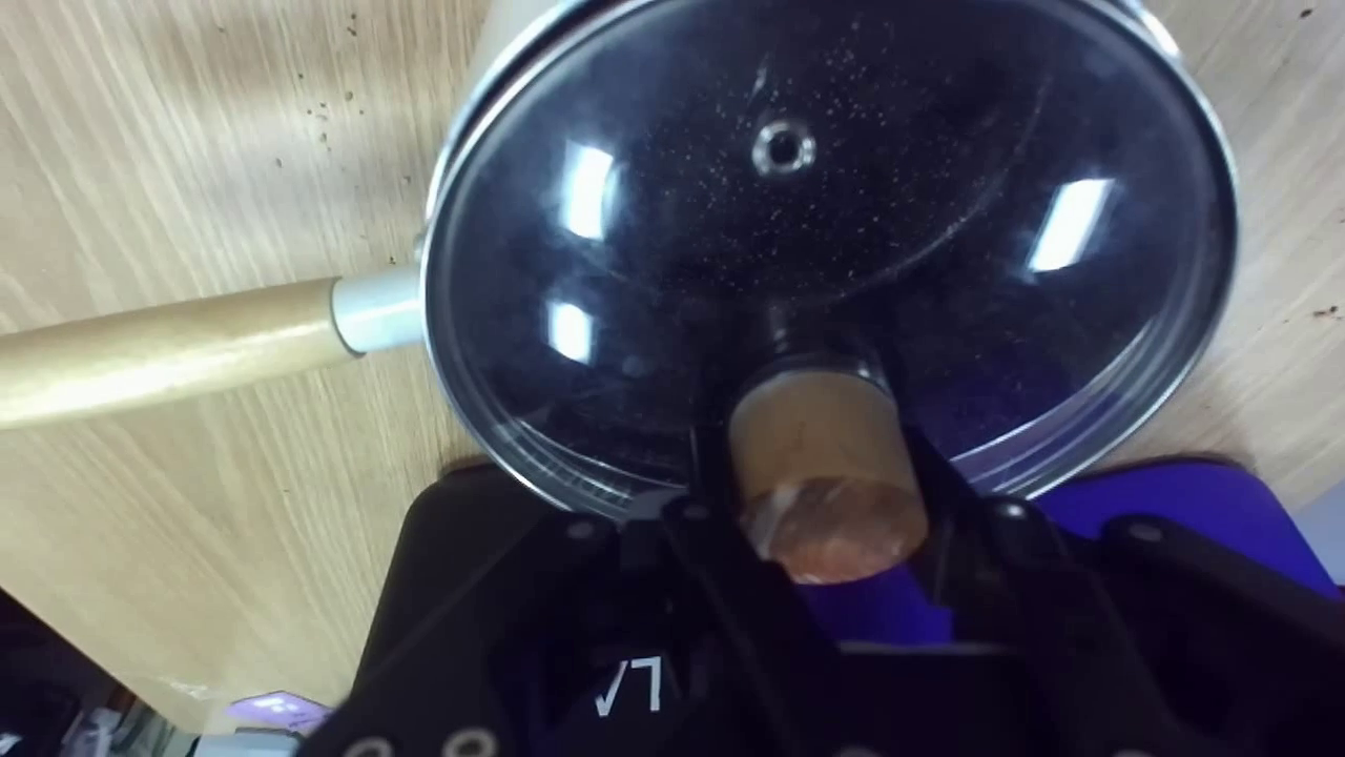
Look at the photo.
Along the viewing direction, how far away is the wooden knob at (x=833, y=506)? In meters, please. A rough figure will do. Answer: 0.14 meters
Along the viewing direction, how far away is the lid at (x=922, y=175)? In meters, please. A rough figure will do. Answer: 0.14 meters
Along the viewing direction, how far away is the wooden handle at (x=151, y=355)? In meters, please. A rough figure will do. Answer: 0.21 meters
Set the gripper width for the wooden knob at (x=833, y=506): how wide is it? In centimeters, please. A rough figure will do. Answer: 3 centimeters
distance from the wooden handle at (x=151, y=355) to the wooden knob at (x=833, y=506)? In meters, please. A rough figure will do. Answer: 0.18 meters
